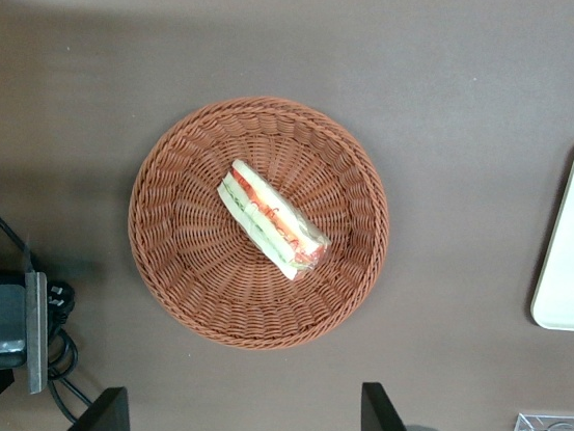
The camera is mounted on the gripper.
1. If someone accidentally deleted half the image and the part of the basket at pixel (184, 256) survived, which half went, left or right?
right
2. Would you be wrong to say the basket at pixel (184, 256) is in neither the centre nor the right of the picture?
no
